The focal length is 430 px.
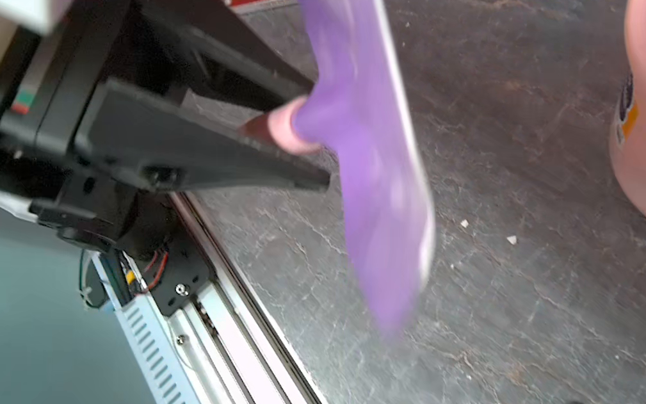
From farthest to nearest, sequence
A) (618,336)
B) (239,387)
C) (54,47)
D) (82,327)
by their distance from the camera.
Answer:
(82,327), (239,387), (618,336), (54,47)

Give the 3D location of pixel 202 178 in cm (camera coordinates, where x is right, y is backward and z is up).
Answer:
(-4.3, -16.3, 0.8)

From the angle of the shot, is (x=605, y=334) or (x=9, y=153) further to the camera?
(x=605, y=334)

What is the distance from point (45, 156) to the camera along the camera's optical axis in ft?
0.458

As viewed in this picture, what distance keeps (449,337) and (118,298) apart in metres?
0.375

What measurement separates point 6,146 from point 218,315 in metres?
0.377

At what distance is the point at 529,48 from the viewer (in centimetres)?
47.0

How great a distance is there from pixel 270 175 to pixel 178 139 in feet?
0.105

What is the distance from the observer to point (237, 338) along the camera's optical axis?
0.475m

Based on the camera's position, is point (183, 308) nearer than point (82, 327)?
Yes

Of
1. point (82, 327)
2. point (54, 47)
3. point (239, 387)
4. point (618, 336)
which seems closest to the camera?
point (54, 47)

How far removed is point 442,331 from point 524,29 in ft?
1.109

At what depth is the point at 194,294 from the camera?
0.509m

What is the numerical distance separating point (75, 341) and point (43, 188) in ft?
1.516

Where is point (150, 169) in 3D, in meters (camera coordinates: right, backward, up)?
(-0.062, -0.165, 0.011)

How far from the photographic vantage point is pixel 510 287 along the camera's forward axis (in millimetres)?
394

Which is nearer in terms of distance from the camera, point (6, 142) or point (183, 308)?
point (6, 142)

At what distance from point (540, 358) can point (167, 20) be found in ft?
1.239

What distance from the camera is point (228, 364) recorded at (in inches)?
18.43

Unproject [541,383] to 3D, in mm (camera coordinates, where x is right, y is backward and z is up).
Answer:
(192, -360, -148)

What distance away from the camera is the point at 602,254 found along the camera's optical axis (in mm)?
375

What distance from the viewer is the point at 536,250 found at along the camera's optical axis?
1.301 ft

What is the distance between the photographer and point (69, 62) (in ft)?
0.450
